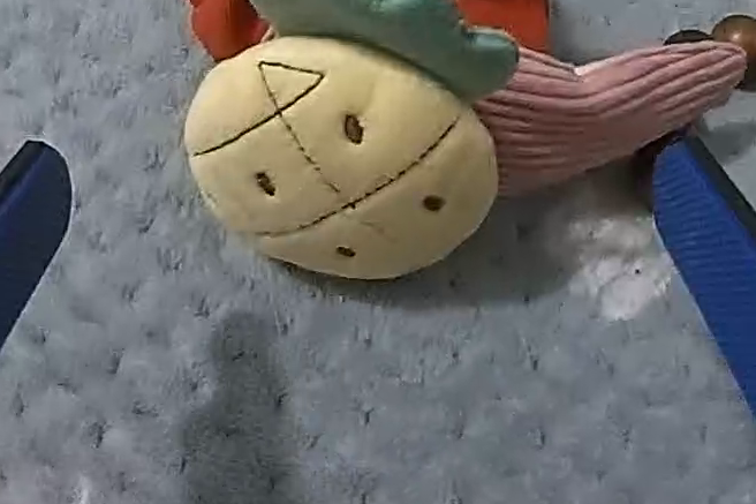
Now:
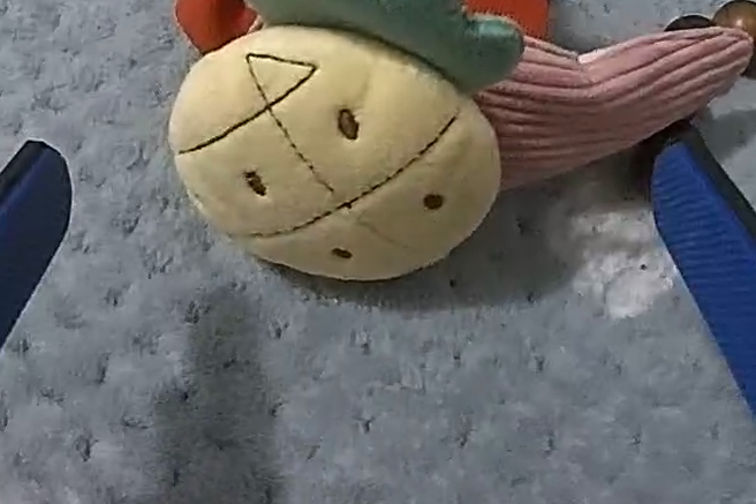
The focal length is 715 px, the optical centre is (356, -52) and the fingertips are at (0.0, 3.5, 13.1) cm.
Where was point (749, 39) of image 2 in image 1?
[743, 54]
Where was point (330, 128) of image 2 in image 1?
[336, 133]
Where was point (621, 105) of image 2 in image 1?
[616, 116]
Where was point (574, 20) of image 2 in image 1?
[575, 32]
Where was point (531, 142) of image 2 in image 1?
[528, 149]
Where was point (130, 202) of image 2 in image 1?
[146, 202]
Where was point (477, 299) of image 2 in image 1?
[476, 299]
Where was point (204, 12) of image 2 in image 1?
[219, 21]
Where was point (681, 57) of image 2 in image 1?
[675, 69]
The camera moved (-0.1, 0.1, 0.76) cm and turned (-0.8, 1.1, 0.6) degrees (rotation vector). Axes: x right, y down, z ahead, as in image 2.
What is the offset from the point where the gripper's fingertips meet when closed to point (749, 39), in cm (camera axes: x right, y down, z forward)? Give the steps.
In image 1: (743, 54)
Lens distortion: significant, but it mostly cancels in the depth
Without the rotation = (743, 54) rotated by (0.8, -1.1, -0.6) degrees = (726, 39)
Disparity in x = 726 - 749 = -23 px
Pixels from centre = 726 - 356 = 370 px
Depth = (focal length · move right - pixels from centre · move ahead) / disparity = (715 · (-0.1) - 370 · 0.76) / (-23) = (-71.5 - 281.2) / (-23) = -352.7 / (-23) = 15.3 cm
Right of the camera ≈ 9.5 cm
Down from the camera ≈ 2.2 cm
Offset = (right, down, depth) - fingertips = (9.5, 2.2, 15.3) - (0.0, 3.5, 13.1) = (9.5, -1.3, 2.2) cm
Is that point where the fingertips would close? no
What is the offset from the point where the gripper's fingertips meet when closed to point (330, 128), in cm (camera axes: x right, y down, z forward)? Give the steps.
In image 1: (336, 133)
Lens distortion: small
Without the rotation = (336, 133) rotated by (0.8, -1.1, -0.6) degrees = (324, 123)
Disparity in x = 324 - 330 = -6 px, too small to triangulate
Depth by eye ≈ 11.2 cm
Right of the camera = (x - centre x) · depth / focal length = (330 - 356) · 11.2 / 715 = -0.4 cm
Down from the camera = (y - centre y) · depth / focal length = (128 - (-52)) · 11.2 / 715 = 2.8 cm
Offset = (right, down, depth) - fingertips = (-0.4, 2.8, 11.2) - (0.0, 3.5, 13.1) = (-0.4, -0.7, -1.9) cm
Is that point where the fingertips would close? maybe
